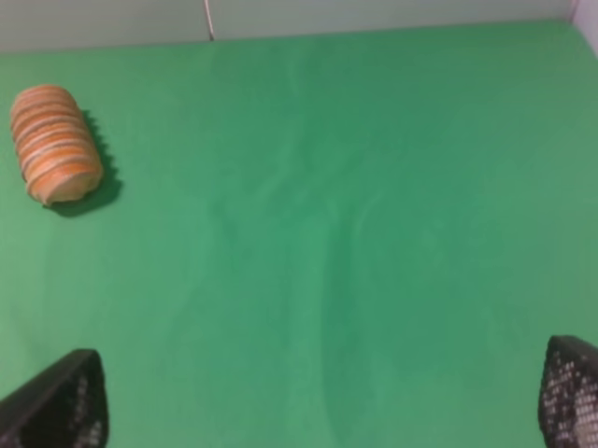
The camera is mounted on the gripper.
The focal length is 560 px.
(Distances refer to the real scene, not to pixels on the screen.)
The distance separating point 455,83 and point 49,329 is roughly forty-six centimetres.
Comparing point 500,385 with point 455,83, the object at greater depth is point 455,83.
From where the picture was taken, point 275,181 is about fifty-one centimetres away.
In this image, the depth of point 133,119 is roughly fifty-seven centimetres.
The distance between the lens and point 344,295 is forty-two centimetres.
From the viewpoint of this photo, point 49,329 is forty-one centimetres away.
